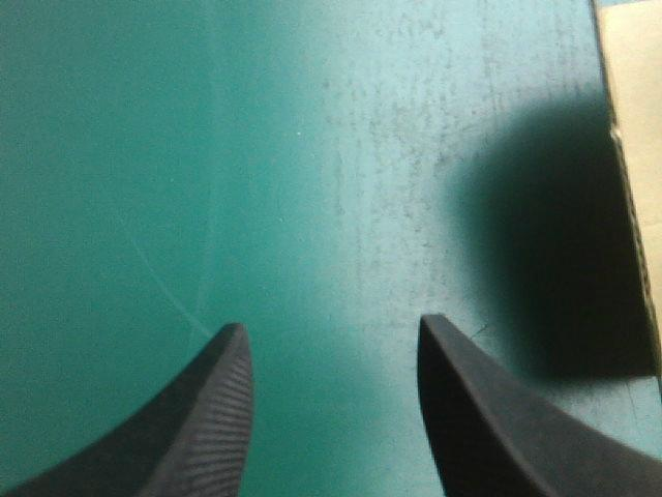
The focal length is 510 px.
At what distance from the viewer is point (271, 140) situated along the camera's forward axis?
28.2cm

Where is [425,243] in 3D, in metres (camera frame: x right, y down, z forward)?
(0.051, 0.011, 0.267)

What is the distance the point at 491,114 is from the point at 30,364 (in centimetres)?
27.2

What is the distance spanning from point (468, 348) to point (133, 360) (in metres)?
0.204

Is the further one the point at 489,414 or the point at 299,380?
the point at 299,380

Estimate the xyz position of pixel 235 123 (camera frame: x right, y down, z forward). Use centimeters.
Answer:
(-5.1, -5.5, 28.4)

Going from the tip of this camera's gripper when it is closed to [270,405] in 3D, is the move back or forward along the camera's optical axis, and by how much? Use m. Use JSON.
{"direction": "forward", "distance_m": 0.130}

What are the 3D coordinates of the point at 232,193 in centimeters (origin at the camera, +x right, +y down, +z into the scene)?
(-5.1, -1.6, 27.5)

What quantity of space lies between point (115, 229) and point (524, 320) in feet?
0.707

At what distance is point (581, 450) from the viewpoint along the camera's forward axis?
0.065 m

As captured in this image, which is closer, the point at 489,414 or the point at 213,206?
the point at 489,414

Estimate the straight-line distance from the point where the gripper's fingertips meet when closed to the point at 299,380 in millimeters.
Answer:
141

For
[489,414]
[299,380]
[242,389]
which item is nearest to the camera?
[489,414]

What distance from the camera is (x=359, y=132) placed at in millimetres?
282

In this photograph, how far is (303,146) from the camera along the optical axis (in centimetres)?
28.0

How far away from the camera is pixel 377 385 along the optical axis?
251 millimetres

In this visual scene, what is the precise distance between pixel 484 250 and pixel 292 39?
0.524ft

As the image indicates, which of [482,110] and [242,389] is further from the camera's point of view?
[482,110]

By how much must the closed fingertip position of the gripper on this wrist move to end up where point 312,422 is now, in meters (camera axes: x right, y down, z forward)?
(-0.008, 0.065, 0.128)

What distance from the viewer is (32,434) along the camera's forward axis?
0.813 ft

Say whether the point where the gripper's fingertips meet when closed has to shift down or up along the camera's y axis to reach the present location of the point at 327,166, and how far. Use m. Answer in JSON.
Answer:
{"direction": "up", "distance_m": 0.062}

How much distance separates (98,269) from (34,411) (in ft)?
0.239

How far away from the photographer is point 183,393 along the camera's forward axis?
87 mm

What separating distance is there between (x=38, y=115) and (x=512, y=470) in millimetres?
301

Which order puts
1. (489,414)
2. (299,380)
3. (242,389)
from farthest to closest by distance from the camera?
(299,380) > (242,389) > (489,414)

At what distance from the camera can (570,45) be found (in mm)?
293

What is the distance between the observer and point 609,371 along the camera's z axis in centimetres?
25.1
